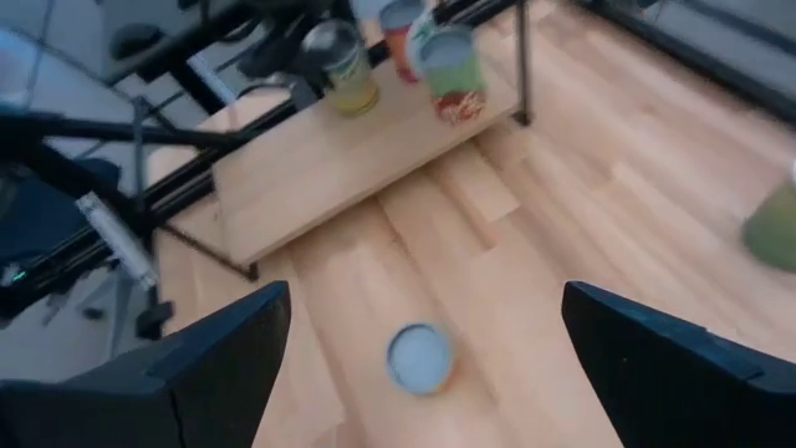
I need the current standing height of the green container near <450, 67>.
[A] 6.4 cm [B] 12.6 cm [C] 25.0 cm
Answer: [B]
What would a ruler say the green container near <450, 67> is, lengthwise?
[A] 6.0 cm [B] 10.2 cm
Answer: [B]
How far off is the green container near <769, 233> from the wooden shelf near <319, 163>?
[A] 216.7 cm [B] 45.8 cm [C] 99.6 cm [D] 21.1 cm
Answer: [B]
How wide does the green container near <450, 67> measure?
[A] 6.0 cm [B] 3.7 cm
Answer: [A]
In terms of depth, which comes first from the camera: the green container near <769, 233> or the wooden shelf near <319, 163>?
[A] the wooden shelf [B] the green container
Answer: [B]
